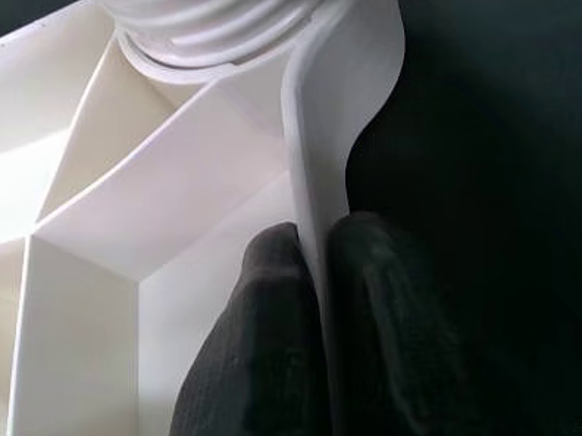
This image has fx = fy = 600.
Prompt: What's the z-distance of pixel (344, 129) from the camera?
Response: approximately 12.1 cm

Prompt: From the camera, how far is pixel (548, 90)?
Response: approximately 12.0 cm

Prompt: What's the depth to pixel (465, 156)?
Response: approximately 12.2 cm

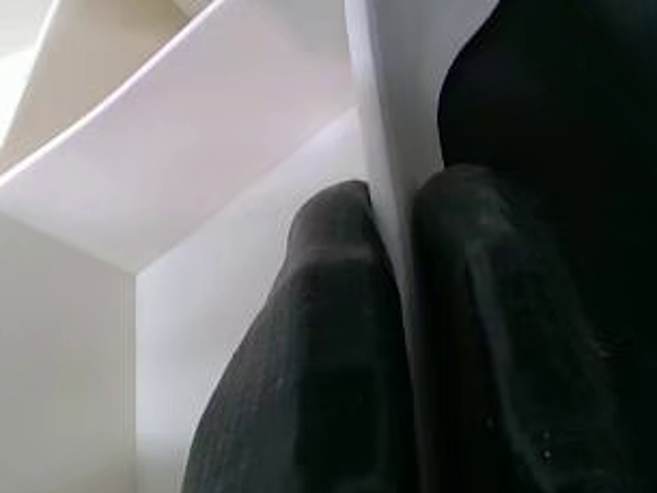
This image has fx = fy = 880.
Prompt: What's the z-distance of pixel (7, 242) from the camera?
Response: approximately 13.8 cm

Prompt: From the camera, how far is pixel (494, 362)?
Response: approximately 6.4 cm

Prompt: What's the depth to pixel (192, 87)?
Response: approximately 11.8 cm

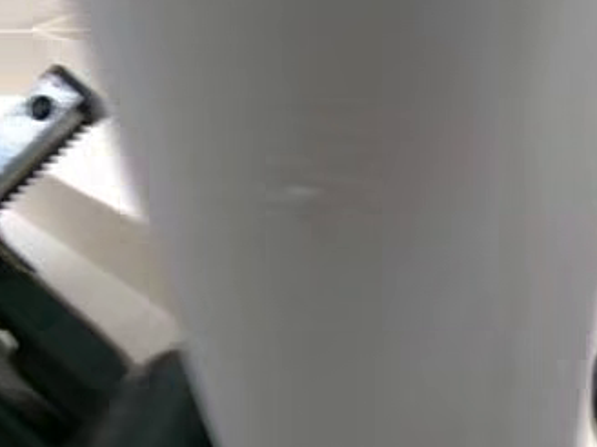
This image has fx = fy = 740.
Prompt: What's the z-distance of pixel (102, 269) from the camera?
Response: approximately 25.2 cm

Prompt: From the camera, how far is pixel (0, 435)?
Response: approximately 14.2 cm

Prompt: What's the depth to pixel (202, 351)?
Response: approximately 6.2 cm

